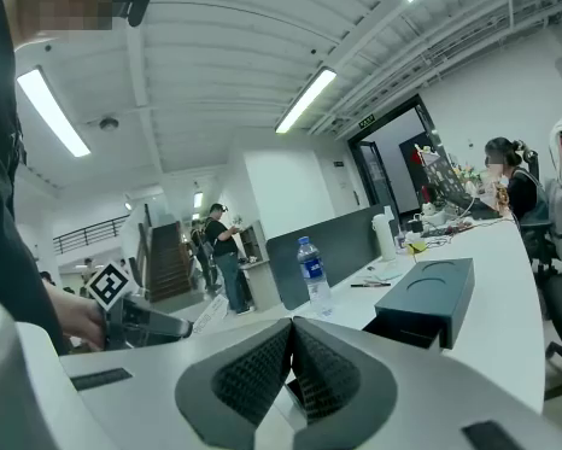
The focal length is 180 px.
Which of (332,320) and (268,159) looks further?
(268,159)

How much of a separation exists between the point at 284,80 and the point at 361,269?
8.156ft

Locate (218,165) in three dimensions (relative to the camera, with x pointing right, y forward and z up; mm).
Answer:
(-1255, 3500, 1182)

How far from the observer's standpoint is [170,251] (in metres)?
3.42

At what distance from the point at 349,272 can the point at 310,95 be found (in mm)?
2056

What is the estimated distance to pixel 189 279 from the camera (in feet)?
11.41

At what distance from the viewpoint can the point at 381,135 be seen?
3.49m

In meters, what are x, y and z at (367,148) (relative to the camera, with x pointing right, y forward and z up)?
(2.021, 3.857, 1.812)

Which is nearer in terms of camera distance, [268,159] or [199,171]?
[268,159]

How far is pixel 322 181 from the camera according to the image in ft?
11.00

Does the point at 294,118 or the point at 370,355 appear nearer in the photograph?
the point at 370,355

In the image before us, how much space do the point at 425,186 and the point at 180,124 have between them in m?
2.89

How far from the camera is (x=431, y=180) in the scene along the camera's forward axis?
104.1 centimetres

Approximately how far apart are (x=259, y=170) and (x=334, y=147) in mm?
1966

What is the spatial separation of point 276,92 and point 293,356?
2.87m

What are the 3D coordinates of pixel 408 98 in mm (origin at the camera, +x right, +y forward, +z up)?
(2361, 2565, 2416)

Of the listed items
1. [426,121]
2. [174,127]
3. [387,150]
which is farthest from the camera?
[387,150]

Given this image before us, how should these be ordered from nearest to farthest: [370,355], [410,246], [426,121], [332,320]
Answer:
[370,355], [332,320], [410,246], [426,121]

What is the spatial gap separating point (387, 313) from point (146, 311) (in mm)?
404

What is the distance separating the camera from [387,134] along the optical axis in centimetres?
334.6

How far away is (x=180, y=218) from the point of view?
3.56m

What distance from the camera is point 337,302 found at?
528 mm

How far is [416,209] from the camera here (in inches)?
127.97
